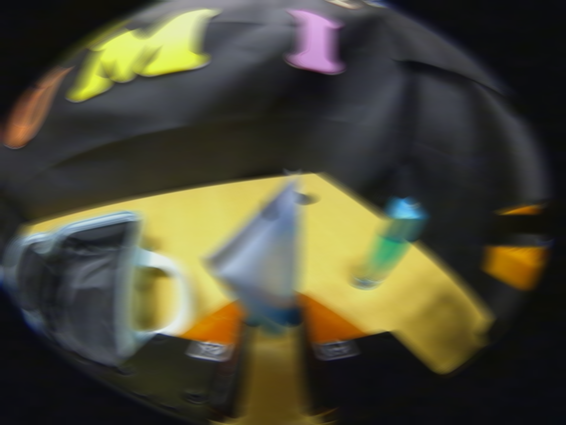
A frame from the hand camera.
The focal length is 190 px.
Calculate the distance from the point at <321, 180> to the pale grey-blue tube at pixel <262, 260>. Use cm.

46.0 centimetres

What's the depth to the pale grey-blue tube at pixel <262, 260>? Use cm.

6.9 centimetres

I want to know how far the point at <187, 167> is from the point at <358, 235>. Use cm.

40.7 centimetres

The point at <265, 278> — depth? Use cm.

7.3 centimetres

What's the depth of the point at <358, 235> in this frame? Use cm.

31.4 centimetres

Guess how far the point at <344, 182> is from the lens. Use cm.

61.5 centimetres

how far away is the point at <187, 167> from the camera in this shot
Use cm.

39.3 centimetres

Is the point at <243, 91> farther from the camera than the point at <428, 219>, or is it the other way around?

The point at <428, 219>

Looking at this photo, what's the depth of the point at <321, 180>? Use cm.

49.9 centimetres

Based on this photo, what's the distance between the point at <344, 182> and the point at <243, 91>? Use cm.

45.2 centimetres

